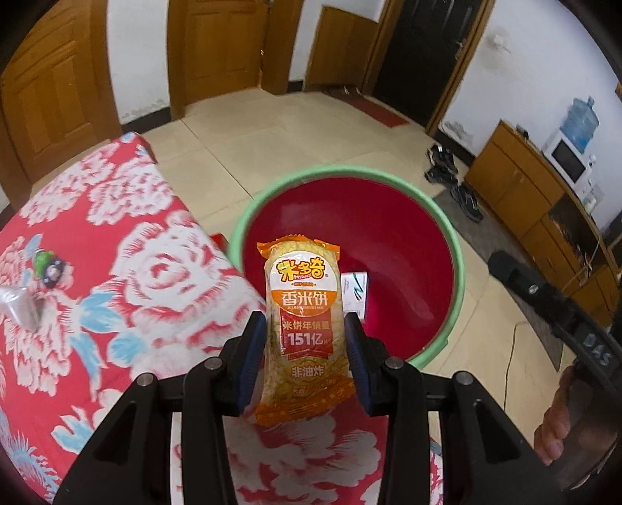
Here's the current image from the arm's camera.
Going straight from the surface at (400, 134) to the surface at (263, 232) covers 1.845m.
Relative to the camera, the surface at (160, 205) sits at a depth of 0.179m.
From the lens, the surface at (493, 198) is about 1.194m away.
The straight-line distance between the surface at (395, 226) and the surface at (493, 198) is 1.456m.
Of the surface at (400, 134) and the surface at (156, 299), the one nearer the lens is the surface at (156, 299).
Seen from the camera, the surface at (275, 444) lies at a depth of 0.102m.
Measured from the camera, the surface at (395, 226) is 0.312m away.
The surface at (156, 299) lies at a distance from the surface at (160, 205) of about 0.091m.
